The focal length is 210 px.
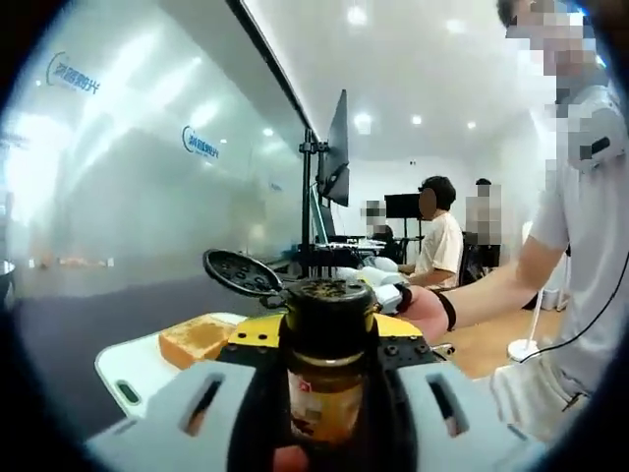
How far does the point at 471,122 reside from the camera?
6.072ft

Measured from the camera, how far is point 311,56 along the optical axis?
4.176 ft

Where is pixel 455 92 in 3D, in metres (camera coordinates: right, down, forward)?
(1.374, -1.370, 1.448)

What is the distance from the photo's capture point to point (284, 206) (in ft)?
5.719

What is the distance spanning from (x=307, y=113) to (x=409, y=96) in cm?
118.2

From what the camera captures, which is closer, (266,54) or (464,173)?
(266,54)

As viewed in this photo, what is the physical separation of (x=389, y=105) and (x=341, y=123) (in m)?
1.606

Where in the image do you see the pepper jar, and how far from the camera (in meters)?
(325, 379), 0.070 meters

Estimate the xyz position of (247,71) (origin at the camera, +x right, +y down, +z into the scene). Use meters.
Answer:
(-0.459, -0.972, 0.965)

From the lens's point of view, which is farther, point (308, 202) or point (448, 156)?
point (448, 156)

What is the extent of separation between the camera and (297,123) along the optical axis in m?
2.009

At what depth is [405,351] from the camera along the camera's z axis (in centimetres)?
6.7

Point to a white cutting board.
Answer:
[133, 369]

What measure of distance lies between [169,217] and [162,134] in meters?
0.300

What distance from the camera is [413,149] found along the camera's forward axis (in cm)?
288.4

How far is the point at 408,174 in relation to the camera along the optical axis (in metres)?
3.152

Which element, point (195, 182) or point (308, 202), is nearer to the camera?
point (195, 182)

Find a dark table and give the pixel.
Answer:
(88, 315)

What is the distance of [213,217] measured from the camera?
0.854m

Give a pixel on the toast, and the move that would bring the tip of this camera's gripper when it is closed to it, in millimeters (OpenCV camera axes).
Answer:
[198, 339], offset (-139, 79, 58)

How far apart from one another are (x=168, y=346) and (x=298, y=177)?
6.709ft
